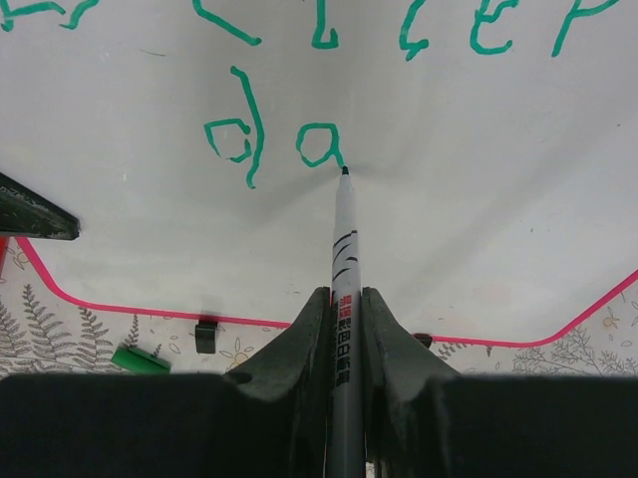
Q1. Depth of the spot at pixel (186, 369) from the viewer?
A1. 12.8 in.

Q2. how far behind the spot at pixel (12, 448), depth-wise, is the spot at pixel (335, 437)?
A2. 2.4 in.

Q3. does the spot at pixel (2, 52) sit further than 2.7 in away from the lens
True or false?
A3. True.

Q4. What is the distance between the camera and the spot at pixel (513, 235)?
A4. 8.6 in.

